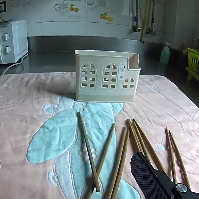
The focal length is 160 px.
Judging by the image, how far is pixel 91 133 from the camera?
365 millimetres

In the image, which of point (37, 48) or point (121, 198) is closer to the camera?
point (121, 198)

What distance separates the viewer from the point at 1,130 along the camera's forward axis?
32.6 centimetres

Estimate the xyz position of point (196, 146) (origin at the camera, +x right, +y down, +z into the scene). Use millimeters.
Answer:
(260, 114, 359)

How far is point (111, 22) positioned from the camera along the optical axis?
115.0cm

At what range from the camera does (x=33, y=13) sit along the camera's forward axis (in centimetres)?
99.9

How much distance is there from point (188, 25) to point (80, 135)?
1269 millimetres

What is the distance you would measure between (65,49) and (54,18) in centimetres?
25.2

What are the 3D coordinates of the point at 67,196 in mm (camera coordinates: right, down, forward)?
(-45, 154, 222)

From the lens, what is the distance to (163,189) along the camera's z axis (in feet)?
0.227

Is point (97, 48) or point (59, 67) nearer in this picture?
point (59, 67)

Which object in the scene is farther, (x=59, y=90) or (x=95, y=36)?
(x=95, y=36)

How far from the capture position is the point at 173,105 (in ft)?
1.740

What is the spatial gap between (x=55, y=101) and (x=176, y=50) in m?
1.069

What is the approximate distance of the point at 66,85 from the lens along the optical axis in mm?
583

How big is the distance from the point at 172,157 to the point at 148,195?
10.97 inches

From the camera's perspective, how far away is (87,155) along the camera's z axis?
1.013ft
